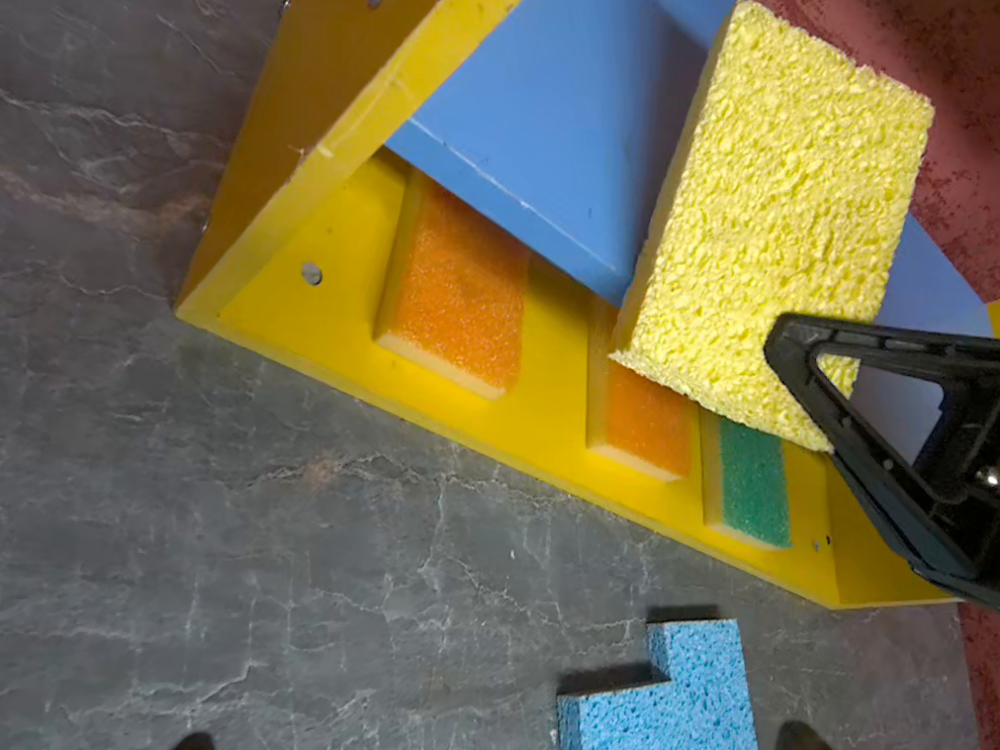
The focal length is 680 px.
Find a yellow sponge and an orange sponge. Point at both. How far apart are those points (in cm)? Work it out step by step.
Yellow sponge: at (790, 184), depth ≈ 21.6 cm
Orange sponge: at (459, 264), depth ≈ 32.0 cm
Offset in the image plane ≈ 11.0 cm
Depth offset = 32.0 - 21.6 = 10.4 cm
Straight-line distance = sqrt(offset in the image plane^2 + depth offset^2) = sqrt(11.0^2 + 10.4^2) = 15.1 cm
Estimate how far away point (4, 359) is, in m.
0.220
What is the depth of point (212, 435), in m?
0.257
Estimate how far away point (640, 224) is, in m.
0.222
